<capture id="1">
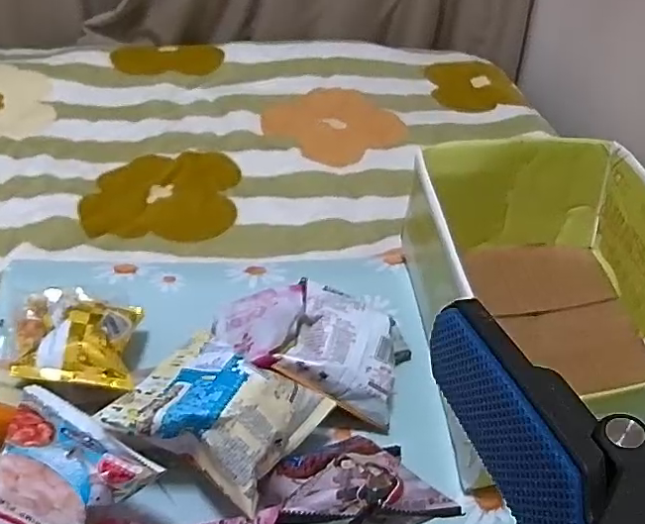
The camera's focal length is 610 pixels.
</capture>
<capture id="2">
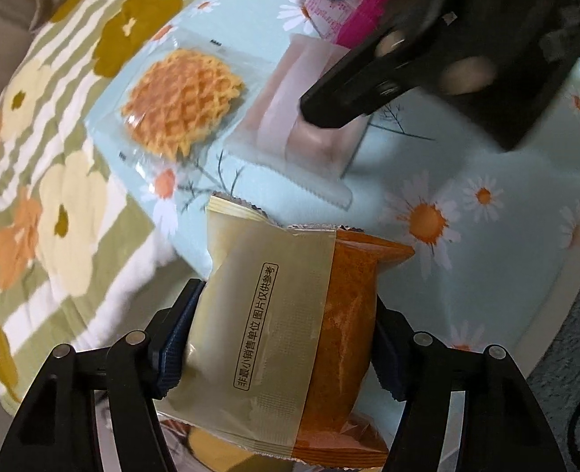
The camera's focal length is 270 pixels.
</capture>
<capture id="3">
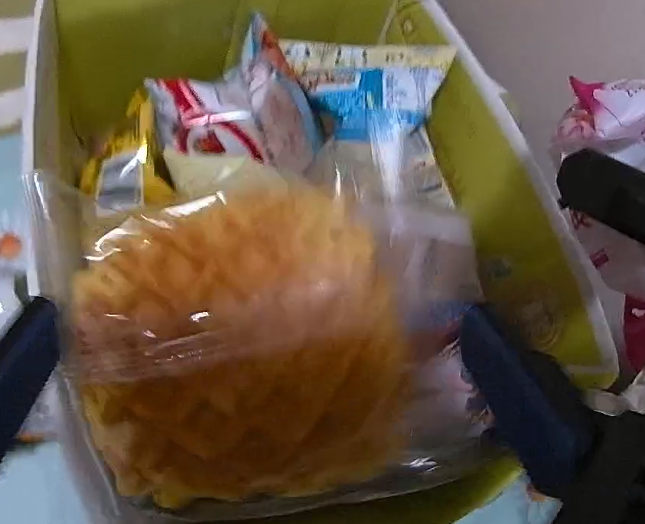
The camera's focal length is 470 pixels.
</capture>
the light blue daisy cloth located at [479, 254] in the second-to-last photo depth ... 15.9 cm
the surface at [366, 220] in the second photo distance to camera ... 17.0 cm
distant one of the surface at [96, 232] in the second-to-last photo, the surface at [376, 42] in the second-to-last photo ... the surface at [96, 232] in the second-to-last photo
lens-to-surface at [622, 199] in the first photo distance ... 62.0 cm
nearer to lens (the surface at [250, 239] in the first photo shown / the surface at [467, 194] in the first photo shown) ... the surface at [467, 194] in the first photo shown
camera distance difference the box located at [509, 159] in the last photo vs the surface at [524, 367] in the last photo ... 16.7 cm
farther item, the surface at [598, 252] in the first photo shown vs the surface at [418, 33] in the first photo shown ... the surface at [418, 33] in the first photo shown
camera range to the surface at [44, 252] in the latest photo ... 15.3 cm
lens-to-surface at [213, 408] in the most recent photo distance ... 13.0 cm
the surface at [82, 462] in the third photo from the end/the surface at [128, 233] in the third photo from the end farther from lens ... the surface at [128, 233] in the third photo from the end
